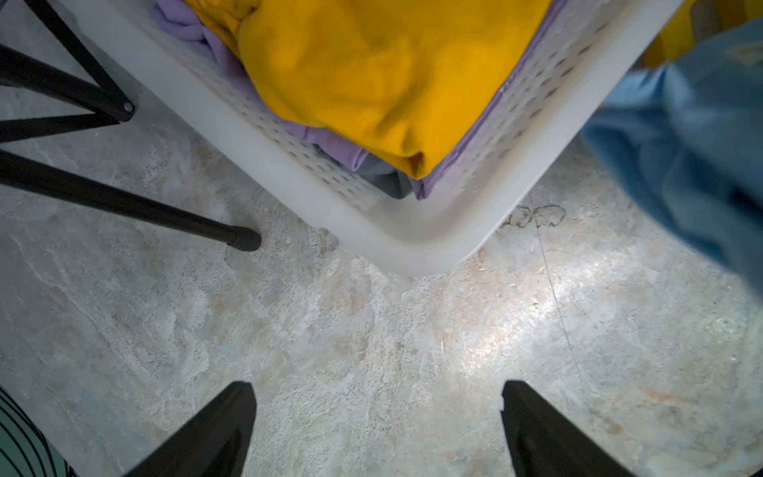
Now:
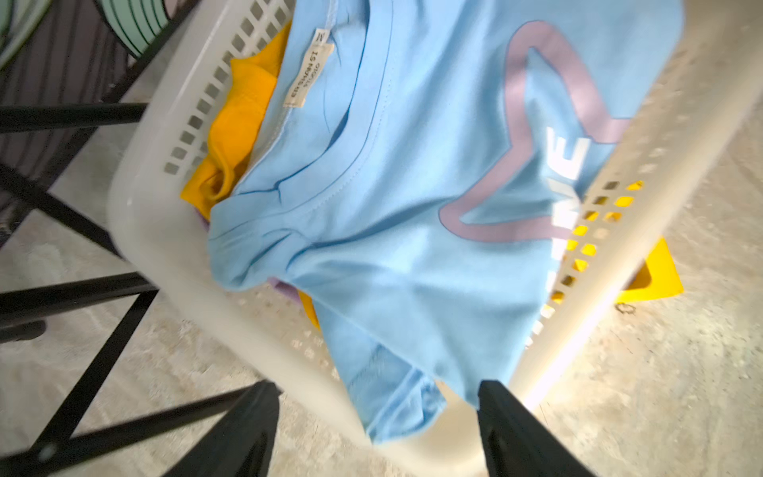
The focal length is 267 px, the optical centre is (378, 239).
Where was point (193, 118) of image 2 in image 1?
out of view
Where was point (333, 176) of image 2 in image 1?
out of view
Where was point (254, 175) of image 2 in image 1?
out of view
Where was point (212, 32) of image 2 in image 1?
out of view
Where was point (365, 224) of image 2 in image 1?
out of view
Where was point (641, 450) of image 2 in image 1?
[664, 336]
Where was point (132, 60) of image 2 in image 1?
out of view
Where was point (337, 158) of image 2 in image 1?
out of view
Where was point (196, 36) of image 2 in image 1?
out of view
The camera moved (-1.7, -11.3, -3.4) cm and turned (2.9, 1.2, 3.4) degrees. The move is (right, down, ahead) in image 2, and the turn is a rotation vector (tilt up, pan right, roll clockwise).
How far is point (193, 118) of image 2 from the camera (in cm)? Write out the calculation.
Match in image 1: out of view, so can't triangulate
Depth ≈ 17.1 cm
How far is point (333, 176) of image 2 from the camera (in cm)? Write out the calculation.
Match in image 1: out of view, so can't triangulate
Depth ≈ 16.3 cm
